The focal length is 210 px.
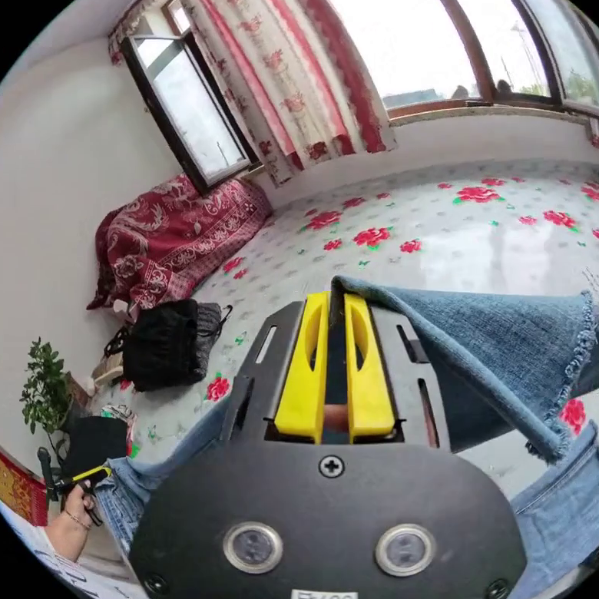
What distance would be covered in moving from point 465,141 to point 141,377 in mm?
1924

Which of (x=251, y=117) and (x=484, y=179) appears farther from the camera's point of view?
(x=251, y=117)

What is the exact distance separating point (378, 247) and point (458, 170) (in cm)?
91.2

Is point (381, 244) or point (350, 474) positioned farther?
point (381, 244)

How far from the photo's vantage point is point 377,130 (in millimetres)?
933

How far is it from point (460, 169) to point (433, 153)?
19.3cm

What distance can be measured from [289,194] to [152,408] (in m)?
1.542

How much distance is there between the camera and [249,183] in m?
1.511

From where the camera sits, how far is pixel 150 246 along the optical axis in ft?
3.247

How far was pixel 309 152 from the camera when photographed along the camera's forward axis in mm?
1154

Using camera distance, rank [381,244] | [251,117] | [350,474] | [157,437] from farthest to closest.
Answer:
[251,117] → [381,244] → [157,437] → [350,474]

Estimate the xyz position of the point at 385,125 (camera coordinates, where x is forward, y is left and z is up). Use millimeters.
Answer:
(906, -449, 977)

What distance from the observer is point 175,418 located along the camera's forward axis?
53.3 centimetres

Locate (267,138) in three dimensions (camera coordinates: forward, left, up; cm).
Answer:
(114.9, 22.8, 101.8)

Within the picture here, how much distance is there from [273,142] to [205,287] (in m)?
0.986

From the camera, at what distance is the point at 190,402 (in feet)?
1.832

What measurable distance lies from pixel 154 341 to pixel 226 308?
327 mm

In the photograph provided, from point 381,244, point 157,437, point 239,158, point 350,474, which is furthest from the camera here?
point 239,158

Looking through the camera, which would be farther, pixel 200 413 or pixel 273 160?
pixel 273 160

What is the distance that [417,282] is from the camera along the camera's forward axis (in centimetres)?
52.1

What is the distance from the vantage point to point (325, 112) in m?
0.946

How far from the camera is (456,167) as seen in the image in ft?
3.074

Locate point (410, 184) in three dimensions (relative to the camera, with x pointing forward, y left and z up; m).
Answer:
(1.018, -0.617, 0.660)
